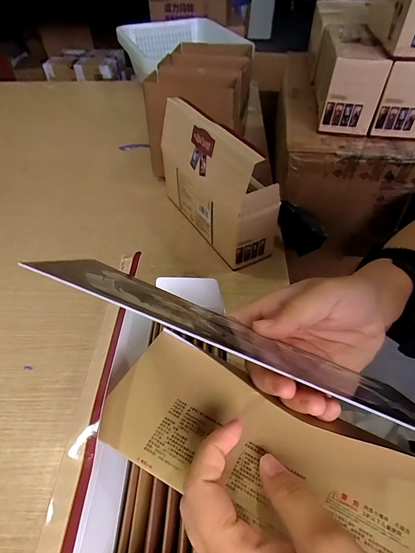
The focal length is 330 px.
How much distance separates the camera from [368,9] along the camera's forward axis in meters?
0.71

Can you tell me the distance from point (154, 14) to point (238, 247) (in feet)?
7.63

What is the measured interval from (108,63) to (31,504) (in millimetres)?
2505

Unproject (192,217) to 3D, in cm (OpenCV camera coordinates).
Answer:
(-2.5, -8.9, 54.0)

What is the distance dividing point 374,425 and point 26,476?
1.372 ft

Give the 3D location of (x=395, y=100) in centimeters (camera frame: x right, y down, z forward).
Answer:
(25.1, -22.9, 47.5)

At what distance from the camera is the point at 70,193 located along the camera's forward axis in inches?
24.22

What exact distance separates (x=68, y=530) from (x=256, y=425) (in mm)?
107

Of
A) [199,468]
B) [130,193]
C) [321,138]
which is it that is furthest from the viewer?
[130,193]

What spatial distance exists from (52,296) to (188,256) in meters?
0.20

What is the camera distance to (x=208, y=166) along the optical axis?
455 millimetres

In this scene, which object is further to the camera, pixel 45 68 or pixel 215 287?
pixel 45 68

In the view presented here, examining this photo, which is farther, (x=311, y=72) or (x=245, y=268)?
(x=311, y=72)

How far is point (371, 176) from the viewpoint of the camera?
48.0 centimetres

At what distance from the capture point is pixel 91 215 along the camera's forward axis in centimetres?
57.7

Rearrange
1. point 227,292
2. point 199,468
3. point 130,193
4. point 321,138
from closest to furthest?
1. point 199,468
2. point 227,292
3. point 321,138
4. point 130,193

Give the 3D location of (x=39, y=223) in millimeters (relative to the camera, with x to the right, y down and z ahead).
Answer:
(-282, -81, 563)

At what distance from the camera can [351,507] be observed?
0.15 metres

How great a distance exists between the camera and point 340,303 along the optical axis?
0.20m

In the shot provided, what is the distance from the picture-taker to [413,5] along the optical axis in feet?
1.34

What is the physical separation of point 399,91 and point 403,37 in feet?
0.19

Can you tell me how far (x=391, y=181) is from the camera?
482 millimetres

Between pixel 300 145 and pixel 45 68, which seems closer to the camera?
pixel 300 145
